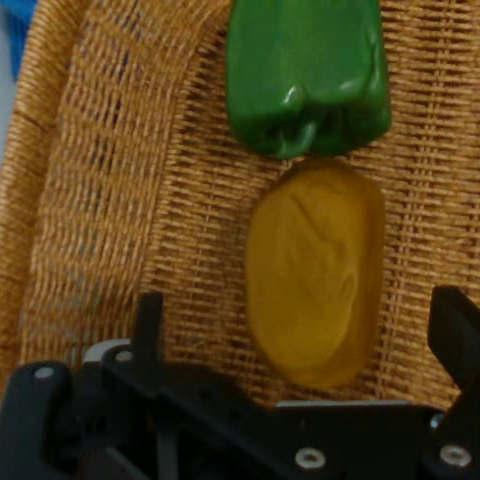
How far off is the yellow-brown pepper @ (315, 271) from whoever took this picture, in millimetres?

218 mm

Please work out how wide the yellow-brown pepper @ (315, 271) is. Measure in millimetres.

54 mm

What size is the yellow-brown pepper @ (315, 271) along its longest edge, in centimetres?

8.7 cm

